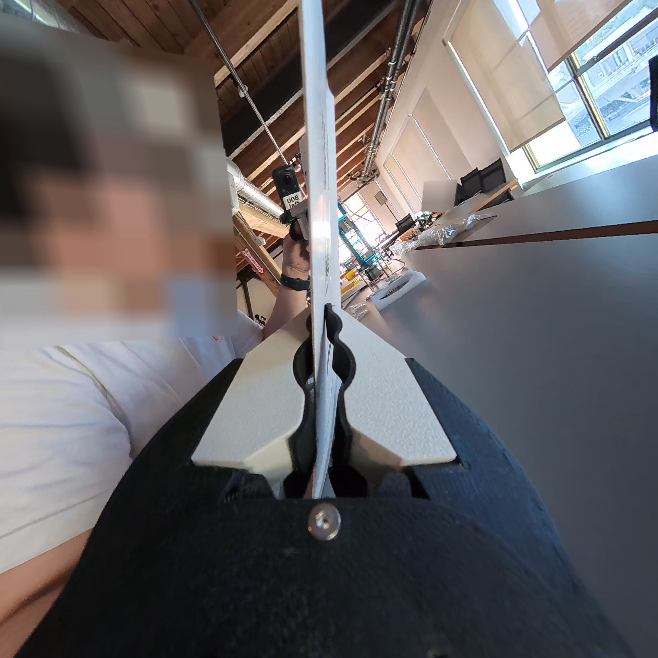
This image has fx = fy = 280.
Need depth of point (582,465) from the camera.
5 inches.
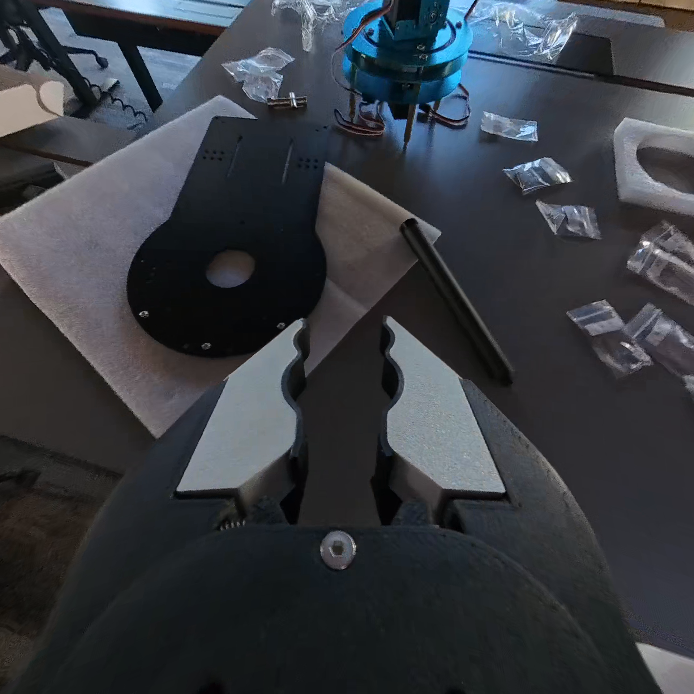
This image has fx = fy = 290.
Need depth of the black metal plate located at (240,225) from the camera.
10 inches.
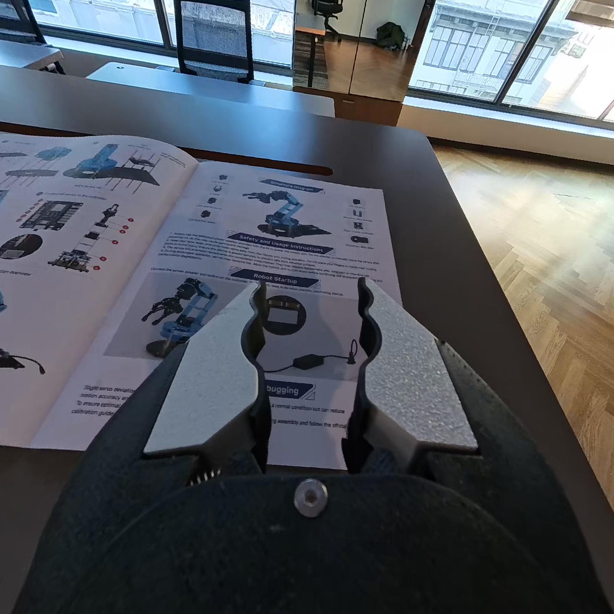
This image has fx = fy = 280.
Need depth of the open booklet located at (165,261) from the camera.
9 inches.
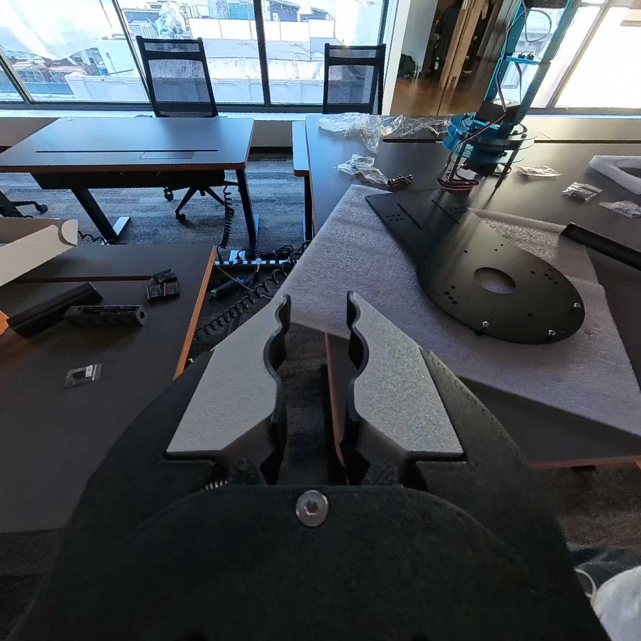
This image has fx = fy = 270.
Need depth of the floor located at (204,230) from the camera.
83 inches.
